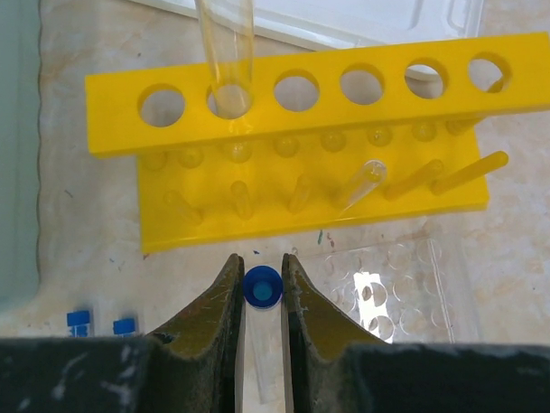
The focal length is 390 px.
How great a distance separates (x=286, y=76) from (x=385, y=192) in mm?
108

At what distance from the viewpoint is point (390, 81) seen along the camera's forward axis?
187 millimetres

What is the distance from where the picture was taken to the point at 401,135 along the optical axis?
0.868 feet

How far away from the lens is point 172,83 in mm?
184

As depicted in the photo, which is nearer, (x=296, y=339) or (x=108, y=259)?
(x=296, y=339)

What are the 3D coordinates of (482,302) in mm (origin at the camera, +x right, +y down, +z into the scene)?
(139, 64, 259)

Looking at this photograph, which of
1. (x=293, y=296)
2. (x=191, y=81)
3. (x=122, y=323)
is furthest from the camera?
(x=122, y=323)

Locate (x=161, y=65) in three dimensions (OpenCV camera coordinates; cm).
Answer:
(-8.2, -10.1, 28.1)

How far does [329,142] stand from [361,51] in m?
0.079

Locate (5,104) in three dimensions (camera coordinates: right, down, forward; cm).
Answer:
(-15.1, -5.7, 21.9)

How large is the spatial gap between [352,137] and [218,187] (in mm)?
96

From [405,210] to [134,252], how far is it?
181mm

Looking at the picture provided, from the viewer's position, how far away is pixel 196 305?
0.097m

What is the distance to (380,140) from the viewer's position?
265mm

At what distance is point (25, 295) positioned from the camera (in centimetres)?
23.1

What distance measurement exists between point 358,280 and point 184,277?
11.5 cm

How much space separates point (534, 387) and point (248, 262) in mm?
232

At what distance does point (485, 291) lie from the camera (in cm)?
26.0

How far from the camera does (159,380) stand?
0.132 ft

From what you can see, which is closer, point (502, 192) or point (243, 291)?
point (243, 291)

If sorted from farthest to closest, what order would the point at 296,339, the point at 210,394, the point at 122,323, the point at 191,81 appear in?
the point at 122,323 → the point at 191,81 → the point at 296,339 → the point at 210,394

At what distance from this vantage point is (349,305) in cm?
25.6

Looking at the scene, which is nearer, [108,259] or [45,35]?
[108,259]
